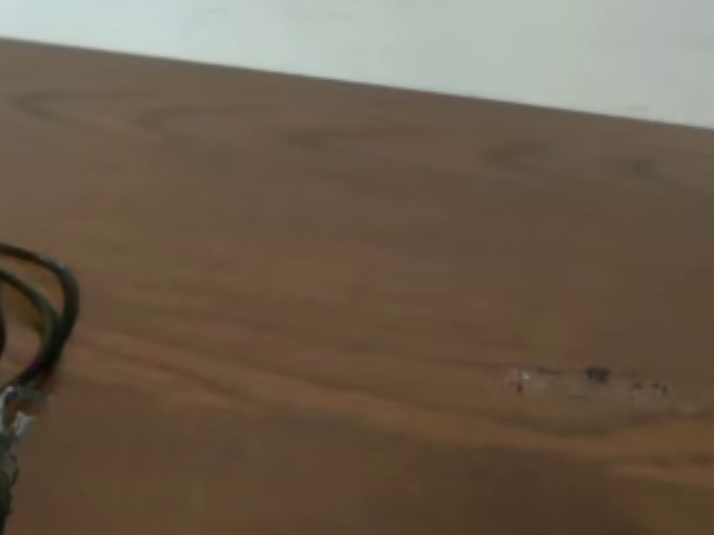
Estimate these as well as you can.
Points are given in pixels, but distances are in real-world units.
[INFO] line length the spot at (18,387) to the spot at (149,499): 0.084 m
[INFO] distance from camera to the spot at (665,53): 0.565 m
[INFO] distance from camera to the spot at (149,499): 0.301 m
